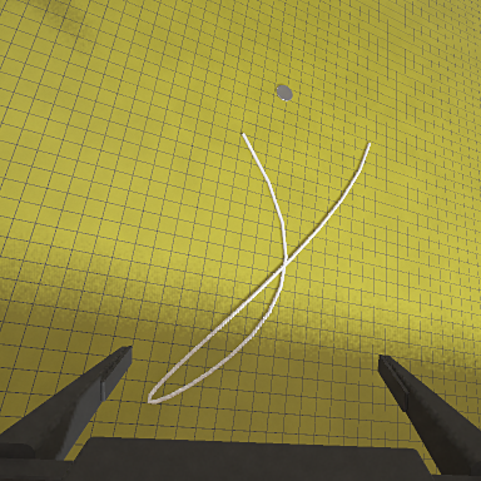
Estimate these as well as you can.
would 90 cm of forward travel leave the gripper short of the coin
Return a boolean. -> False
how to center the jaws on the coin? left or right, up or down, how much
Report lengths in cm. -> Right: 3.6 cm, then up: 19.4 cm.
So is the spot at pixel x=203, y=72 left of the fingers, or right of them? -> Left.
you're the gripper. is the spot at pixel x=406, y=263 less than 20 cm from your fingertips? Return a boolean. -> False
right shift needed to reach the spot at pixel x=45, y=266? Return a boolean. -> False
